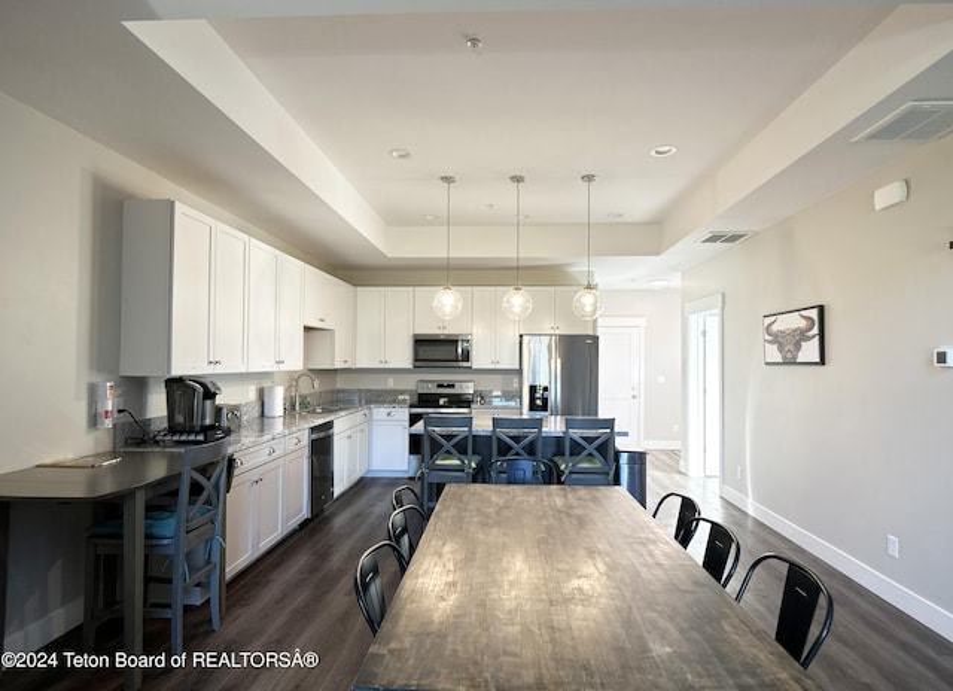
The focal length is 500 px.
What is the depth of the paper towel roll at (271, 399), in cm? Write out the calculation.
Opposite edges: (273, 385), (273, 418)
True size: about 30.6 cm
Apparent size = 418 - 385 = 33 px
Distance = focal length * true size / apparent size = 500 * 30.6 / 33 = 463.6 cm
